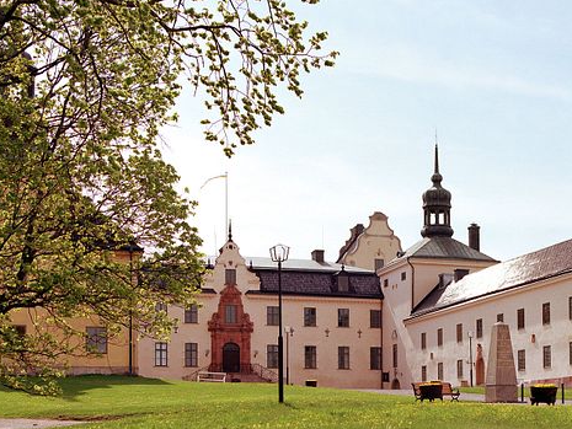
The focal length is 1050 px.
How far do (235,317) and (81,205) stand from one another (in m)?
54.3

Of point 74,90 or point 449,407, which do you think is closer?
point 74,90

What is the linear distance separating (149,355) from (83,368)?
13979 millimetres

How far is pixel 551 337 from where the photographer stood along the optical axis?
1981 inches

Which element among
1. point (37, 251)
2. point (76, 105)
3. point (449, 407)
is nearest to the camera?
point (76, 105)

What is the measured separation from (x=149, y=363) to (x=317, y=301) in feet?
41.0

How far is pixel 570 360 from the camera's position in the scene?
48.5 meters

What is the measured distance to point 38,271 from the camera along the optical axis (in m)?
16.2

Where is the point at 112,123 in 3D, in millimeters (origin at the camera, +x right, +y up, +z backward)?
(-2543, 1338, -15583)

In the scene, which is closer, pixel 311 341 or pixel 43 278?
pixel 43 278

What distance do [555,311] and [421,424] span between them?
32374 millimetres

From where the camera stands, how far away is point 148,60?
13.7 m

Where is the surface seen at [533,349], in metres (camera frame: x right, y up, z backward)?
(12.42, -6.80, -52.32)

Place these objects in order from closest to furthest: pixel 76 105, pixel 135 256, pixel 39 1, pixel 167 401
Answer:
1. pixel 39 1
2. pixel 76 105
3. pixel 135 256
4. pixel 167 401

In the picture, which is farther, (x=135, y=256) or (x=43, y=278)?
(x=135, y=256)

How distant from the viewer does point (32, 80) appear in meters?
16.7

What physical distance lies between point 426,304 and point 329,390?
29.0 meters

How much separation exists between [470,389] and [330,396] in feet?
51.3

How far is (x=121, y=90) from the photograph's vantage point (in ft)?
47.4

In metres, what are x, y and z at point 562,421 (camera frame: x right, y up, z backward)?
(5.53, -4.13, -20.81)

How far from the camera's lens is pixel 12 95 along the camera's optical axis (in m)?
17.1

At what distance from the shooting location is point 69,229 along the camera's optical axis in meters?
17.7

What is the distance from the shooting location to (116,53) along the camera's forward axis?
1656cm
